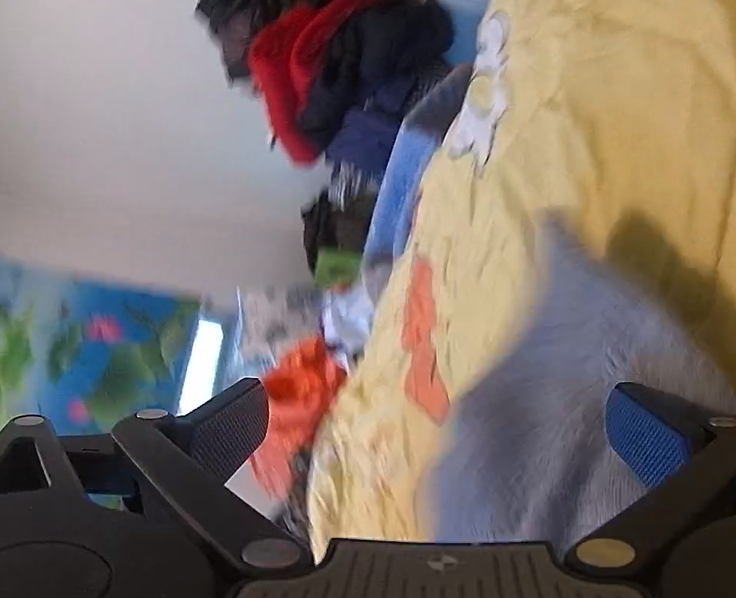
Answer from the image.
Compute the depth of the surface at 25,584 in camera coordinates.
From the lens, the surface at 25,584 is about 0.05 m away.
how far the surface at 166,127 from the surface at 190,398
A straight line from the surface at 166,127 to the surface at 190,398 would be 1.25 m long.
Tell me how much more distant the surface at 190,398 is than the surface at 323,130.
The camera's distance to the surface at 190,398 is greater than its distance to the surface at 323,130 by 0.87 m.
What's the distance to the surface at 369,573 from the camera position?
The z-distance from the camera to the surface at 369,573 is 0.06 m.
Estimate how far from the lens the surface at 295,193 is.
The camera sees the surface at 295,193 at a depth of 2.84 m.
Determine the distance from the surface at 227,315 to the surface at 25,584.
The distance of the surface at 227,315 from the surface at 25,584 is about 2.75 m.
Tell me the distance between the camera and the surface at 166,127.
Measured from the camera, the surface at 166,127 is 2.51 m away.
